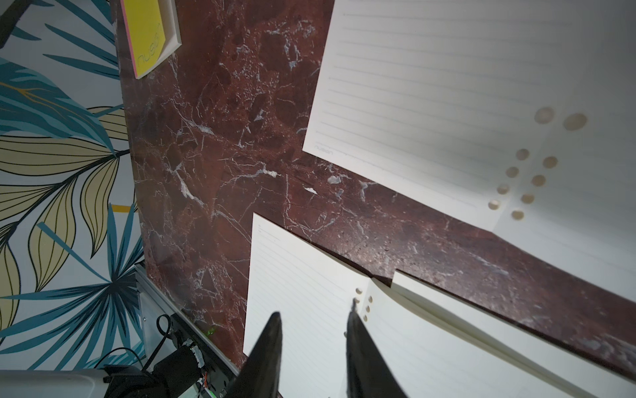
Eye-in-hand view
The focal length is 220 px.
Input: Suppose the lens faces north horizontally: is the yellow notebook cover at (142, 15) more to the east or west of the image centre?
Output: west
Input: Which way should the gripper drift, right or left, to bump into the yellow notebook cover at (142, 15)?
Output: left
